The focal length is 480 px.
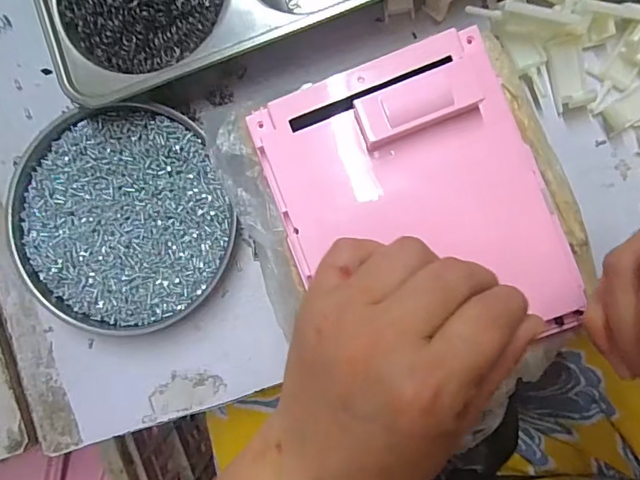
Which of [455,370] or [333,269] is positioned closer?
[455,370]

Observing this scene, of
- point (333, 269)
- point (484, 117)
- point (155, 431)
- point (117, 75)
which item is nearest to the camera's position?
point (333, 269)

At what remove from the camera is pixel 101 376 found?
0.308 metres

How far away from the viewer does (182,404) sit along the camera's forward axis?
0.303 metres

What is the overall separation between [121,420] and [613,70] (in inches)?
14.50

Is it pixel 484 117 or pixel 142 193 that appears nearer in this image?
pixel 484 117

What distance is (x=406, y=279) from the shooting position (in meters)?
0.188

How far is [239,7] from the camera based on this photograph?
0.871 ft

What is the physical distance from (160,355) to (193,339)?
2.5 centimetres

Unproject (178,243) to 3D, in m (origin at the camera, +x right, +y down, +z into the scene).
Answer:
(-0.087, 0.002, 0.297)

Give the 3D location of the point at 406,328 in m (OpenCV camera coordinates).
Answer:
(0.030, 0.031, 0.170)

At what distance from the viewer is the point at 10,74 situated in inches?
12.53

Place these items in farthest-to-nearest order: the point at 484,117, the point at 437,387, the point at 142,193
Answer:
the point at 142,193 > the point at 484,117 > the point at 437,387

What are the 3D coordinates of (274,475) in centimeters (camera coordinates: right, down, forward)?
(-1.9, 9.6, 19.7)

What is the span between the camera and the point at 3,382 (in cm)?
30.5

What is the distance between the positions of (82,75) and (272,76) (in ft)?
0.356

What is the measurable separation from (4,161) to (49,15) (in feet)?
0.335

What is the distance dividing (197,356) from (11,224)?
0.451 ft

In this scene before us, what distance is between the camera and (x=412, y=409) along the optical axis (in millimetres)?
157

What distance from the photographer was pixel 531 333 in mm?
198

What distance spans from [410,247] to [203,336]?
163 mm

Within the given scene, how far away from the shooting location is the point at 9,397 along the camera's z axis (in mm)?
305

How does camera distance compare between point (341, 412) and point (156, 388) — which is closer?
point (341, 412)
